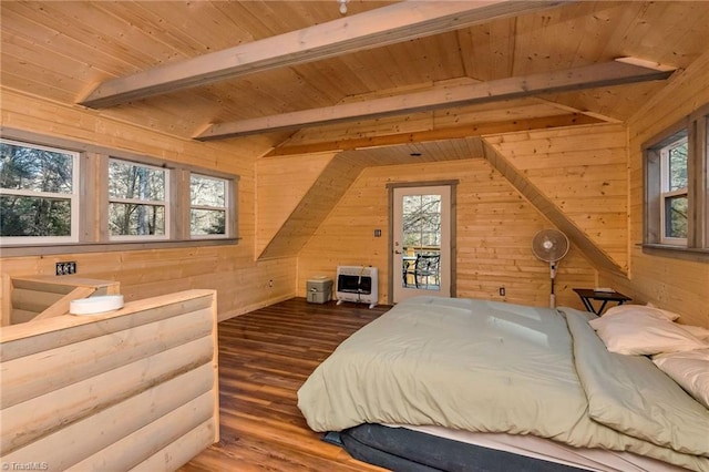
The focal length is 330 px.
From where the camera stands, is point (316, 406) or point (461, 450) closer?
point (461, 450)

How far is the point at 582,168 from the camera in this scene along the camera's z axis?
347 cm

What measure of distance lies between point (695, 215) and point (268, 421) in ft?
10.7

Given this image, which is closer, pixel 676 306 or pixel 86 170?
pixel 676 306

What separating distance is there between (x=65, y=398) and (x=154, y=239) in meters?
2.90

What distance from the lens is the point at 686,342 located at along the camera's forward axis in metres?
1.83

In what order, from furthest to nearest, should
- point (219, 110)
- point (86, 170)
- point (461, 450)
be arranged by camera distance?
point (219, 110), point (86, 170), point (461, 450)

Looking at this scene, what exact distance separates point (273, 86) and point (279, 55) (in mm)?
1793

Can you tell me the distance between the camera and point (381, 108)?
352 cm

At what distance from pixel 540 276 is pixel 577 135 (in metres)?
2.22

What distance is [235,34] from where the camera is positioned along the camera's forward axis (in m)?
2.90

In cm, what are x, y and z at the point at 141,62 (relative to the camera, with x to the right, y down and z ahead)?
(-184, -150, 288)

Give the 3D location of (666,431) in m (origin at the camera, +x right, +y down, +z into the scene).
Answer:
(1.27, 0.79, 1.35)

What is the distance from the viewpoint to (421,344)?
2.06m

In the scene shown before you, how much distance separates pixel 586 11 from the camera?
2.20m

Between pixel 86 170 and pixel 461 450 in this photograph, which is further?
pixel 86 170

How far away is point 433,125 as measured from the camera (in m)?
4.39

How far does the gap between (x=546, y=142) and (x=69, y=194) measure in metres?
4.82

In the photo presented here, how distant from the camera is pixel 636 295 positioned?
3299 millimetres

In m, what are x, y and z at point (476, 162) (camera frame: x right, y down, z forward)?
(1.91, -1.15, 5.19)

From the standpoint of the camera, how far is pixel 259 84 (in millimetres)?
3803

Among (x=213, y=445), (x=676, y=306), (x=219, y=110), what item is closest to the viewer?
(x=213, y=445)

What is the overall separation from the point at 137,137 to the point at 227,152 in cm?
129
